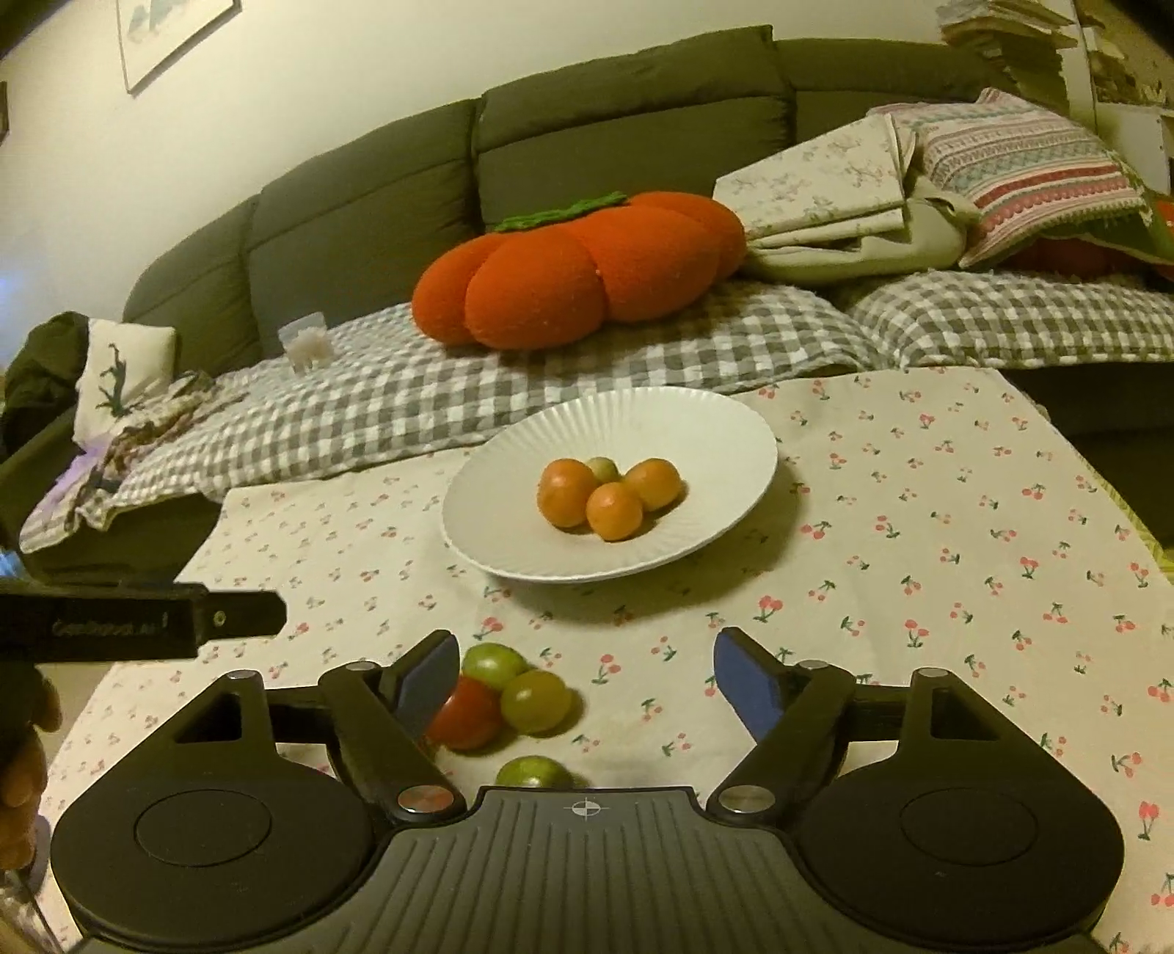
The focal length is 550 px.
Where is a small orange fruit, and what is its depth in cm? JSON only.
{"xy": [613, 508], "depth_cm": 31.4}
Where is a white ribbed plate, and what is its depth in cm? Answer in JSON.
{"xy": [719, 445], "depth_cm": 35.3}
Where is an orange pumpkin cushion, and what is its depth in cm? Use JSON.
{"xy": [544, 279], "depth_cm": 43.6}
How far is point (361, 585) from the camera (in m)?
0.364
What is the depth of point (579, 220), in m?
0.477
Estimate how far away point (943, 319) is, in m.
0.405
